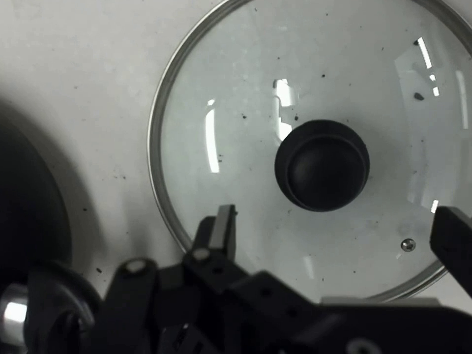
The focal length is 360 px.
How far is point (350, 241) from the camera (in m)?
0.275
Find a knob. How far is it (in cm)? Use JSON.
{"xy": [323, 167], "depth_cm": 21.0}
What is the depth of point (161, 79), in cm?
25.7
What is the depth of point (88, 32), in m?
0.257
